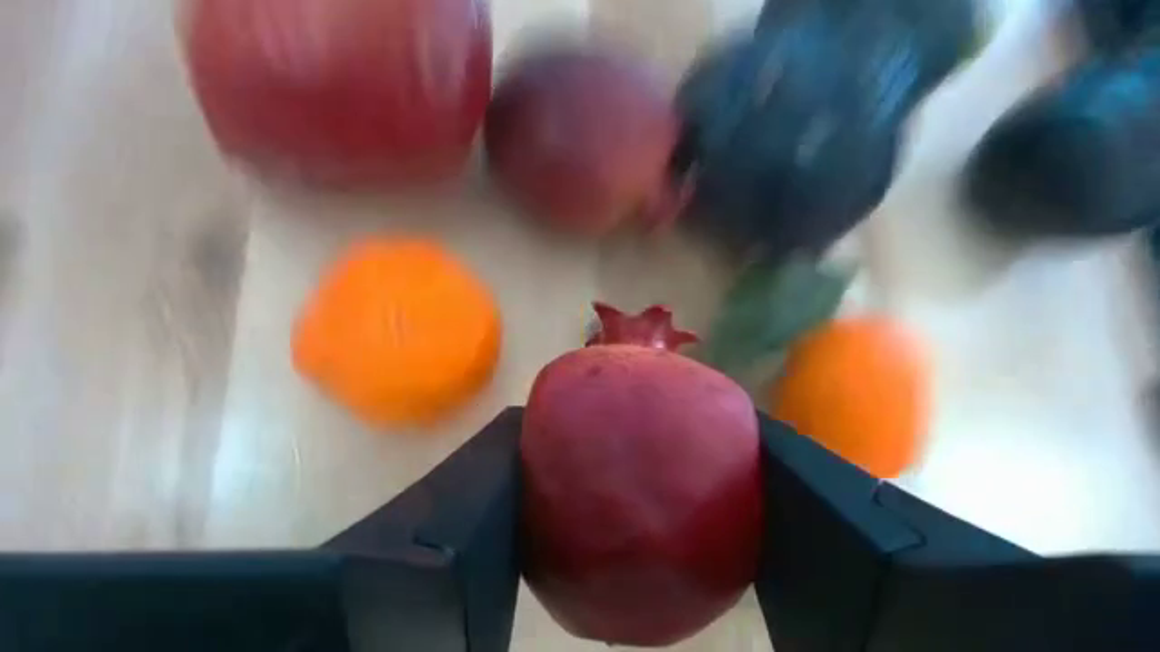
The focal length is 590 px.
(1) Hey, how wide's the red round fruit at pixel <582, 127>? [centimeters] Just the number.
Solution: 4.9
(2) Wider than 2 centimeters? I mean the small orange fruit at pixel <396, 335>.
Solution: yes
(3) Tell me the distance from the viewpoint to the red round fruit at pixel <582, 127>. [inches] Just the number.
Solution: 5.6
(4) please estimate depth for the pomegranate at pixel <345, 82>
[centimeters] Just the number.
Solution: 11.3
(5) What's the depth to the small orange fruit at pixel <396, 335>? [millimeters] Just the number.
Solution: 123
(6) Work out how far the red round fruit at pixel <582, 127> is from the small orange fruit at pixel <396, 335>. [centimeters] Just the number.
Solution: 6.6
